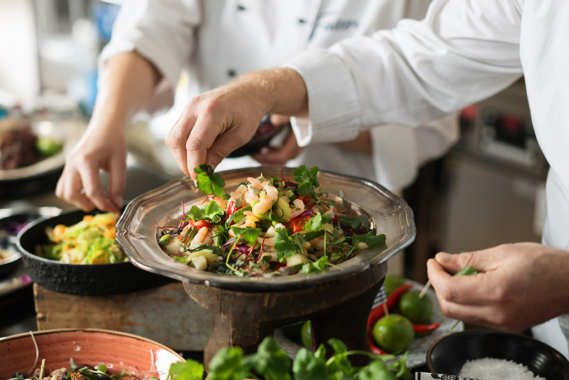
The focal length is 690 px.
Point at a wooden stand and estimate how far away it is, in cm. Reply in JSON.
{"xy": [291, 309], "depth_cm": 64.0}
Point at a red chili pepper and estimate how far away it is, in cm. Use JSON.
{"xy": [388, 304], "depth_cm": 88.1}
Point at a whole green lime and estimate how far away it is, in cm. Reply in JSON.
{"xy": [394, 332], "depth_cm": 79.3}
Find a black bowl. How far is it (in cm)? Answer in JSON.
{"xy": [79, 271], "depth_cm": 80.2}
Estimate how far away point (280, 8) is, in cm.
115.4
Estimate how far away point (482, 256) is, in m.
0.655
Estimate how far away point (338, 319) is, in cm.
71.4
